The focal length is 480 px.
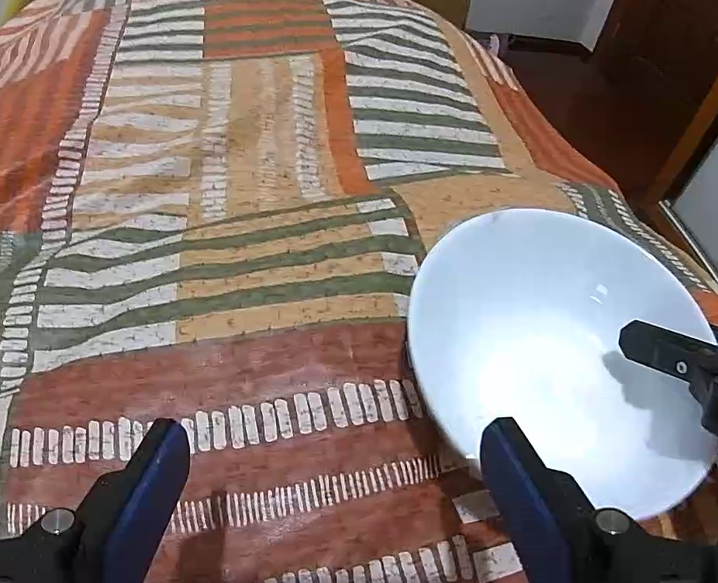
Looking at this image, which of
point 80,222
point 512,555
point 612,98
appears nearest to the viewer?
point 512,555

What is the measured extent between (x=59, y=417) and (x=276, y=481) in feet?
0.311

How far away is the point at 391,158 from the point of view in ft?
1.082

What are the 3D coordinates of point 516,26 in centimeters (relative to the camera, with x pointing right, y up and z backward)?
(69.1, 114.1, -175.0)

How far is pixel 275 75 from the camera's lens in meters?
0.341

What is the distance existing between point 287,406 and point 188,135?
0.210 m

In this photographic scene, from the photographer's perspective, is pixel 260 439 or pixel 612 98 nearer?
pixel 260 439

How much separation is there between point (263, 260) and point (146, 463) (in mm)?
149

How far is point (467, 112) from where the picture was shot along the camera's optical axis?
37.9 centimetres

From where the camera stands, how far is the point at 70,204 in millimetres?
250

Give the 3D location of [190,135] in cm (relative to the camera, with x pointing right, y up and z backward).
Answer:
(-11.3, 10.6, -29.6)

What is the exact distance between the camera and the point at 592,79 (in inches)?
73.08

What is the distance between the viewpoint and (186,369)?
0.184 m

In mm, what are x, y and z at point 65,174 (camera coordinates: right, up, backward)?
(-187, 76, -258)

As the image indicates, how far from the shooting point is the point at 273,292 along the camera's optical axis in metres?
0.213

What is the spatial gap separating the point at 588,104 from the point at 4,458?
206.8 centimetres

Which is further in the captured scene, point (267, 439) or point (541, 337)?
point (541, 337)

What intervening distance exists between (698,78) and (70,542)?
209.5 cm

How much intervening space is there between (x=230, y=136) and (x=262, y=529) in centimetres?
24.9

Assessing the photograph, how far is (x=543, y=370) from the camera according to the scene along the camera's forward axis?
0.206 m

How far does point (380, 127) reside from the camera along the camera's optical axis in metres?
0.341

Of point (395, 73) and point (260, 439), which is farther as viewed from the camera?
point (395, 73)

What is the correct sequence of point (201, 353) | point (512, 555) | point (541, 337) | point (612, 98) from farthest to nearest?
1. point (612, 98)
2. point (541, 337)
3. point (201, 353)
4. point (512, 555)
